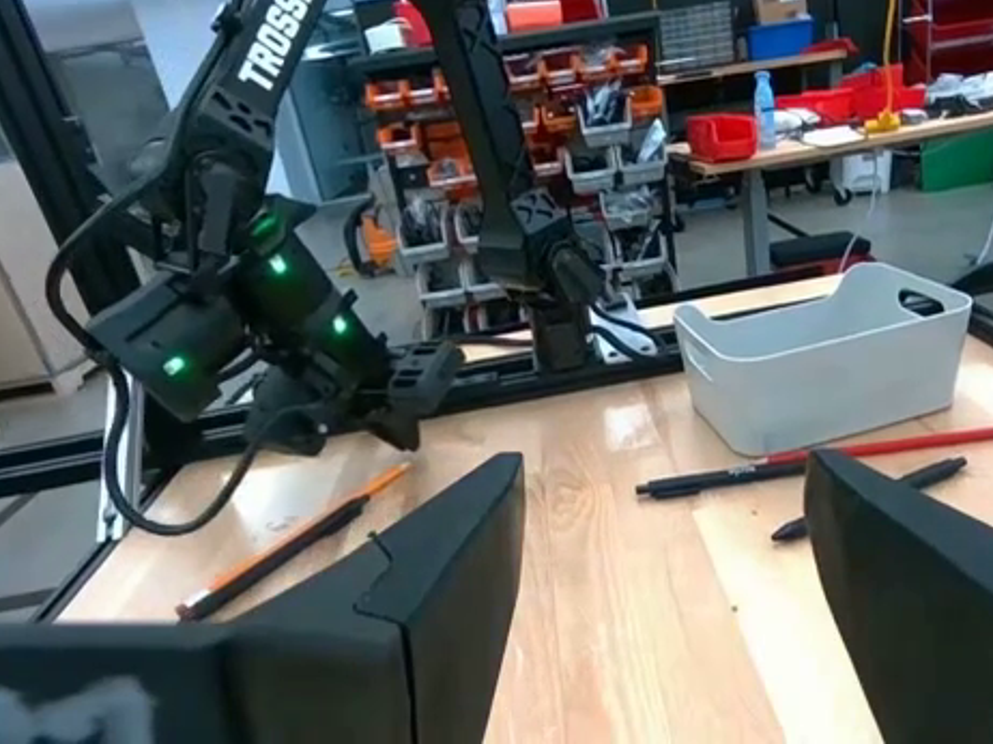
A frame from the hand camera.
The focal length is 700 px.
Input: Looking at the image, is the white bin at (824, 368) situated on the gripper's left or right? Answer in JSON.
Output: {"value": "right"}
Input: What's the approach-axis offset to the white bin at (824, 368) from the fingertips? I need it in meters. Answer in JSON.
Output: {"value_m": 0.343}
